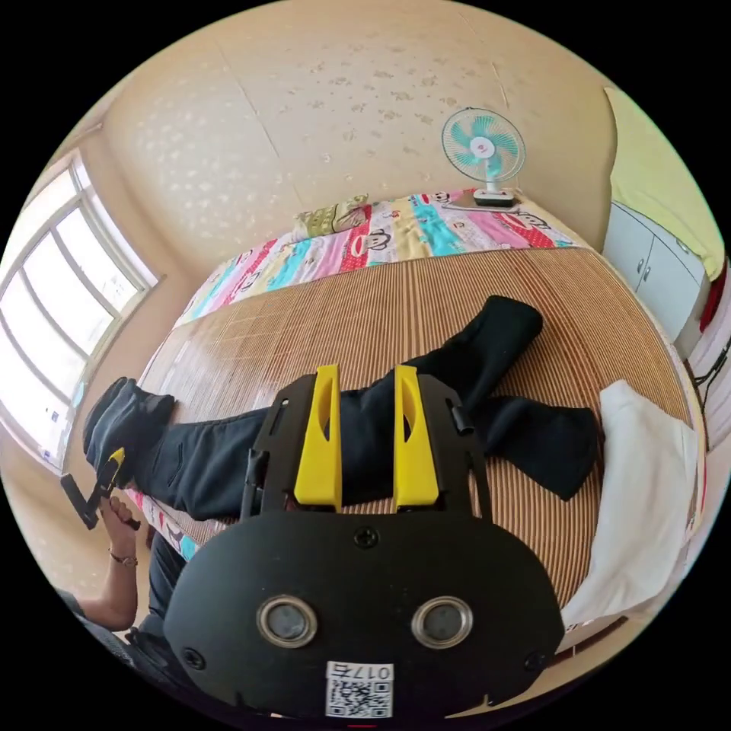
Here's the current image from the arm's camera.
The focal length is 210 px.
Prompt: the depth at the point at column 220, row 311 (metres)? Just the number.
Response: 0.925

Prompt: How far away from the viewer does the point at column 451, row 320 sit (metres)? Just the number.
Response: 0.464

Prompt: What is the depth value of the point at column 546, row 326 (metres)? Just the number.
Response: 0.370

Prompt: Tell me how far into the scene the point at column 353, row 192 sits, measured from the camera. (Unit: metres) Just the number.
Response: 1.061

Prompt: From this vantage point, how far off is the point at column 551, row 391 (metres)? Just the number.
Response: 0.301

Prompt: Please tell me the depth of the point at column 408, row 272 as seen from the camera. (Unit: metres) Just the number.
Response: 0.621

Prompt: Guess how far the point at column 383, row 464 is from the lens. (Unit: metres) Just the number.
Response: 0.290

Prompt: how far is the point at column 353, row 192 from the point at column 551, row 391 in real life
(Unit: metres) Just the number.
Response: 1.462

